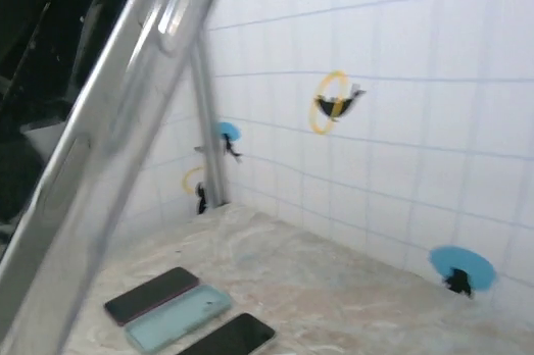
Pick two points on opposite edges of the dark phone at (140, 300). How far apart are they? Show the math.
Real size ≈ 14.4 cm
Edge pixels: (111, 316), (190, 273)
Size in pixels = √((190 - 111)² + (316 - 273)²) = 90 px
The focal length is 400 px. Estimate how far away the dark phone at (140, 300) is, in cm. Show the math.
Depth = focal length × real size / size in pixels = 400 × 14.4 / 90 = 64.0 cm
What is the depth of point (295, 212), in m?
0.802
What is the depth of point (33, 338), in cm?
8.6
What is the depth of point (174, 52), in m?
0.076
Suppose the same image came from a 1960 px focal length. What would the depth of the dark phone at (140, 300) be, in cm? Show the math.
Depth = focal length × real size / size in pixels = 1960 × 14.4 / 90 = 313.6 cm
